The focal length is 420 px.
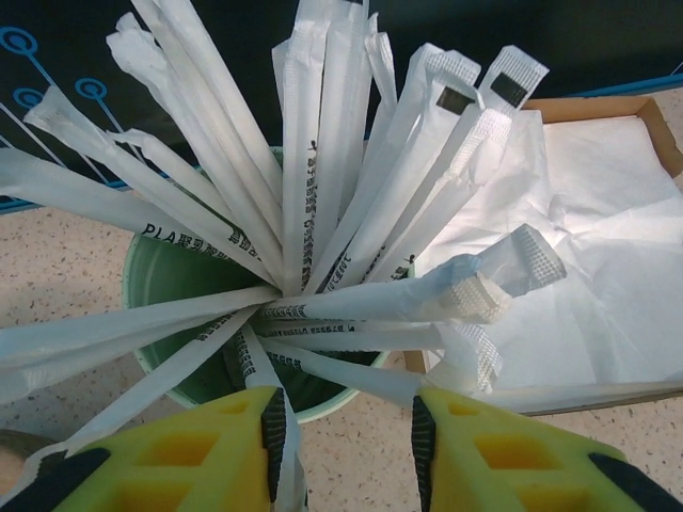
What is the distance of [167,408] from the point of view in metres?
0.277

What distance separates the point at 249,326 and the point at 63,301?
0.205m

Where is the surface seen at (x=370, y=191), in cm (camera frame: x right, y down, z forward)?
(1.0, -2.1, 13.9)

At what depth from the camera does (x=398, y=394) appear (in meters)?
0.111

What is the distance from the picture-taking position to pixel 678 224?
0.283 meters

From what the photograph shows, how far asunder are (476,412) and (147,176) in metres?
0.121

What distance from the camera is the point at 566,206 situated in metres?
0.286

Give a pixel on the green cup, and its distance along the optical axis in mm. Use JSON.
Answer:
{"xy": [176, 277], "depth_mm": 181}

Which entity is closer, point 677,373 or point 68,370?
point 68,370

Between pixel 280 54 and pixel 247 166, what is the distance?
1.70 inches

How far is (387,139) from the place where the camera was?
0.130 meters

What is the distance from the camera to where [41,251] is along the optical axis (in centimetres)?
31.4

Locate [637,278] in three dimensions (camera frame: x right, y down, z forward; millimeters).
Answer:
(194, 15, 270)

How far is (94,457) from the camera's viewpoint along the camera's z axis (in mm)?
62

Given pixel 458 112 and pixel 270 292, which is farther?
pixel 270 292

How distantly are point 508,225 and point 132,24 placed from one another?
24.1cm

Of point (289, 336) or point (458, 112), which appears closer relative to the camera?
point (458, 112)

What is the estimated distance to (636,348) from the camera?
24.9cm
